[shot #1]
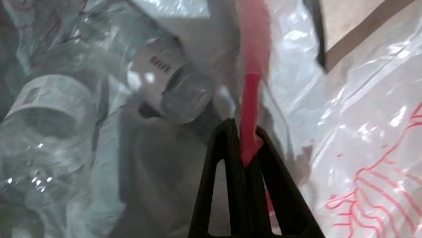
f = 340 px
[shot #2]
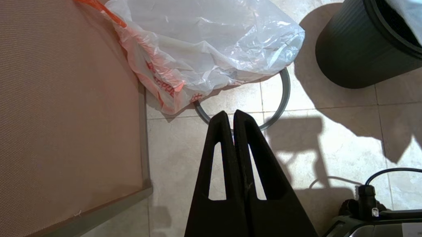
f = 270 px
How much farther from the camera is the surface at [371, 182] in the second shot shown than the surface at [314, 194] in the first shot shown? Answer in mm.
289 millimeters
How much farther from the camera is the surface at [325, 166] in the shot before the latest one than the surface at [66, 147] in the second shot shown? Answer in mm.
64 millimeters
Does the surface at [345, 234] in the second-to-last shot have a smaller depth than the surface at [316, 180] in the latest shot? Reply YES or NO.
YES
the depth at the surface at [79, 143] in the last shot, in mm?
about 338 millimeters
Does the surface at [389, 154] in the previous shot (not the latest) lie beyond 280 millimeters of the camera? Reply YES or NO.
YES
